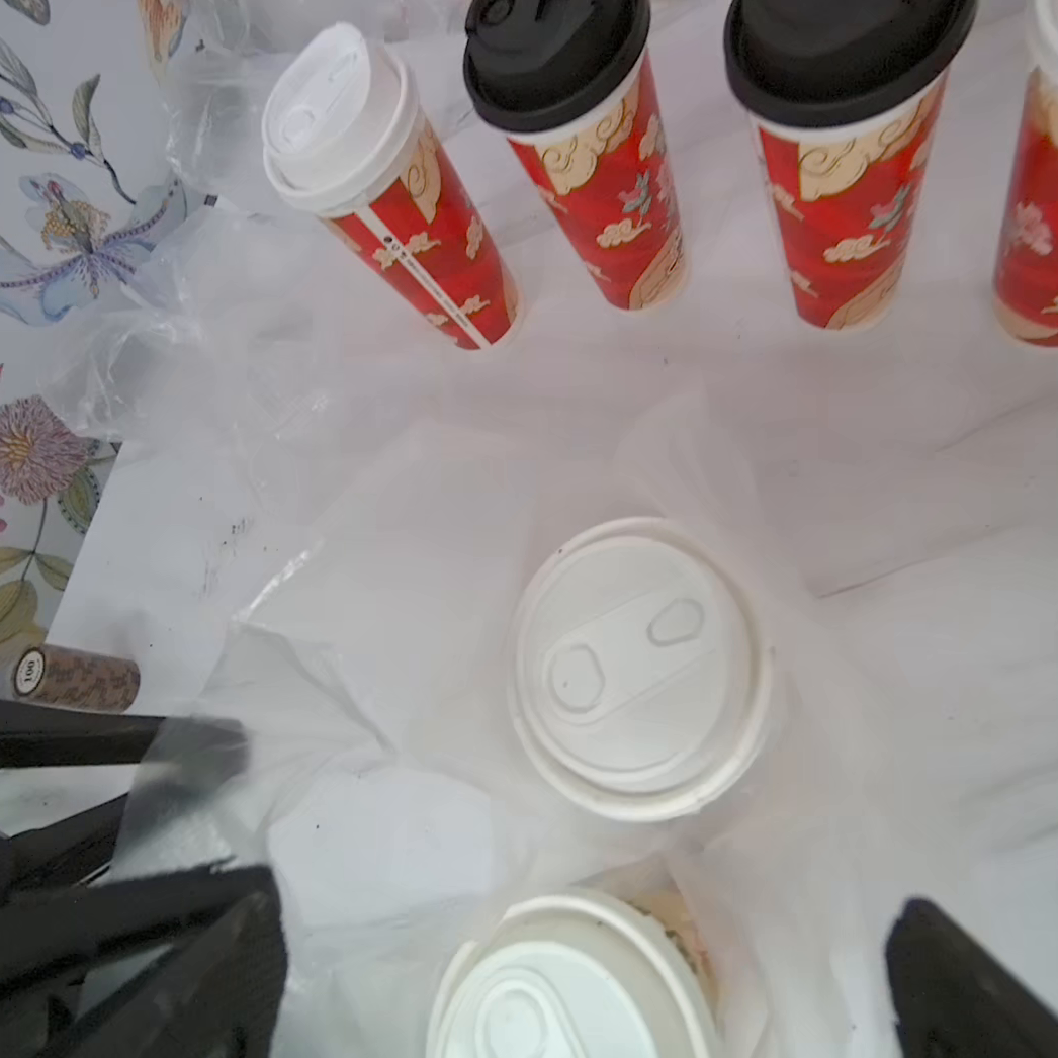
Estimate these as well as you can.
Ignore everything else; how wide is the white lid at (639, 685)? Roughly is fine.
=> Approx. 8cm.
Estimate the distance between the camera and the white lid at (639, 685). Roughly is fine.
=> Approx. 20cm.
